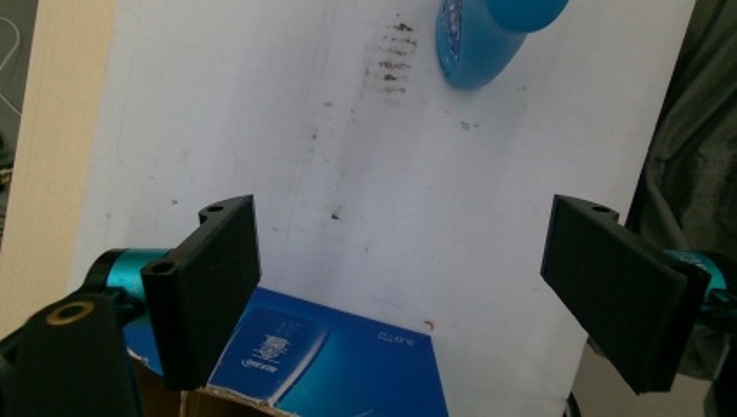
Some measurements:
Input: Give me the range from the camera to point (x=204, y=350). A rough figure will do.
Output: Close to 75 mm.
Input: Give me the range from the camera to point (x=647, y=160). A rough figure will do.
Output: Close to 369 mm.
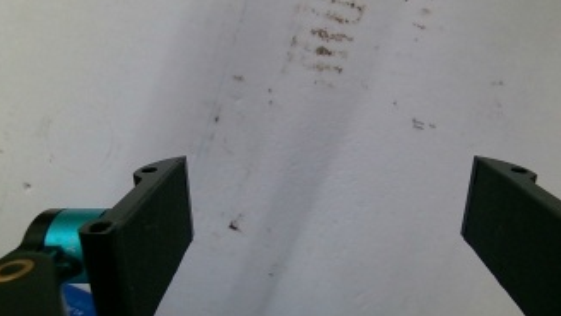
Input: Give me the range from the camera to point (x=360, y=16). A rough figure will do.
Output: Close to 250 mm.
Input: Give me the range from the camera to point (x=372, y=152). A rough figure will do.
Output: Close to 252 mm.
